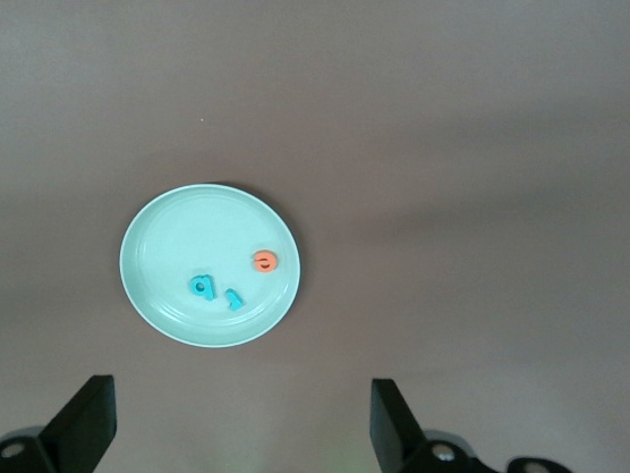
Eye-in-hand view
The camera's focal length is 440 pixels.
* **hand lateral shift for the green plate at [165, 261]:** 4.4 inches left
